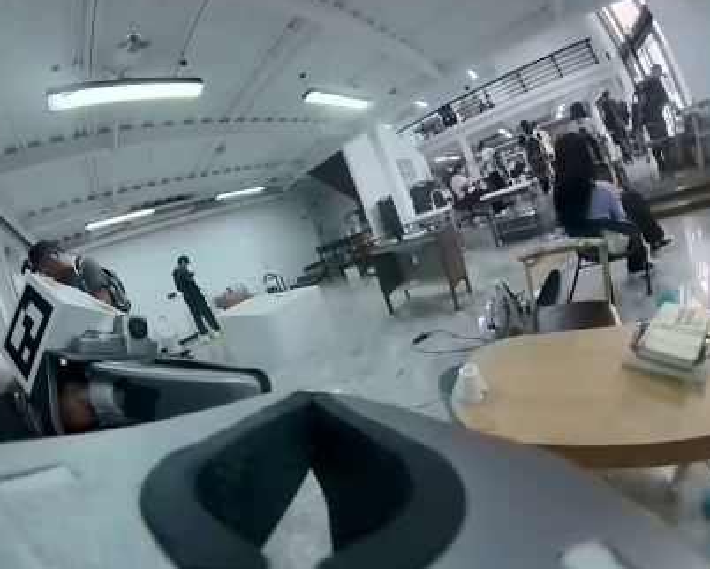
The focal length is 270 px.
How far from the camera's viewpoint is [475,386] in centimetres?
74.9

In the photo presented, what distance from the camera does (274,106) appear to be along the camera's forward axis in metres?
2.952

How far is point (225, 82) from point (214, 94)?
20.7 cm

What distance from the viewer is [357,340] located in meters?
2.626

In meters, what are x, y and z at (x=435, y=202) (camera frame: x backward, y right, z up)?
(-4.458, 1.414, 1.394)

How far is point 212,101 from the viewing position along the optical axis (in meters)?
2.231

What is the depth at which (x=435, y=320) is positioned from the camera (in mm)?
2449

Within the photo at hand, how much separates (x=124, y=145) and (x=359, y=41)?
108.56 inches

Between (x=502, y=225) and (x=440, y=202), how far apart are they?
1116mm

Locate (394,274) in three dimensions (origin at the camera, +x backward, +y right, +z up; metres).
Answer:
(-3.025, 0.451, 0.106)

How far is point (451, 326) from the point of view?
224.7 centimetres

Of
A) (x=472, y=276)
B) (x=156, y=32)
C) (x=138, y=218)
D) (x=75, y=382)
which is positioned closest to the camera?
(x=75, y=382)

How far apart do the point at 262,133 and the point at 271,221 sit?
6.237 feet

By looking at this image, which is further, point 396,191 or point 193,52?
point 396,191

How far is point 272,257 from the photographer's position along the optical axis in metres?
4.859

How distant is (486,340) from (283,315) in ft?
5.836

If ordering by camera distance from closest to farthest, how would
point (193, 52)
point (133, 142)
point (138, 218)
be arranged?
point (193, 52) < point (133, 142) < point (138, 218)

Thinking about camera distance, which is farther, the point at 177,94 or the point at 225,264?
the point at 225,264

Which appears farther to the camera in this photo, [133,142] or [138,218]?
[138,218]

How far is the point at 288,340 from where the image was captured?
8.430 feet

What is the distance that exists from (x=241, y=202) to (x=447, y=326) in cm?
419.4

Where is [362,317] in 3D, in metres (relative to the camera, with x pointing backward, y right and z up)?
(-3.204, 0.098, -0.392)

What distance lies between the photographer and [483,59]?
2.973 metres
